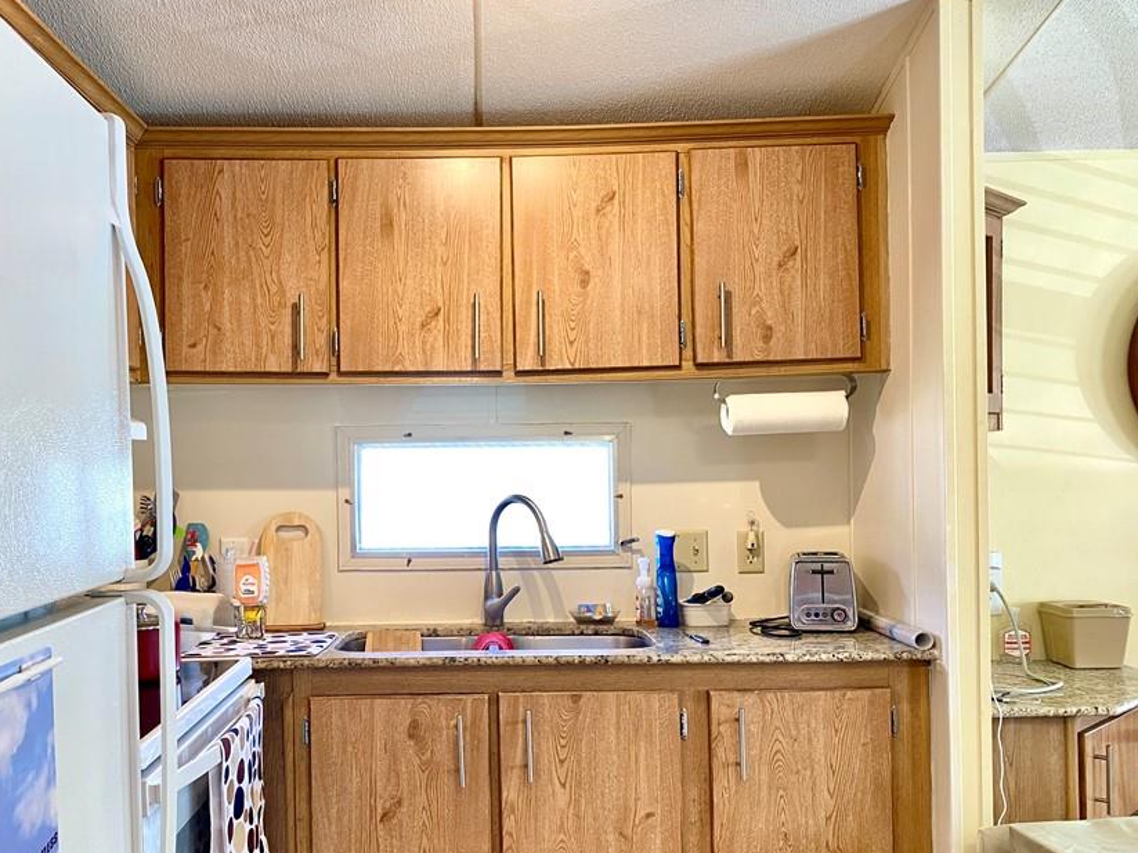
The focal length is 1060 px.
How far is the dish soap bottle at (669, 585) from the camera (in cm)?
282.7
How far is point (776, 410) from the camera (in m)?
2.567
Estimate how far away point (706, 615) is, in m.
2.814
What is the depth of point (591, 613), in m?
2.849
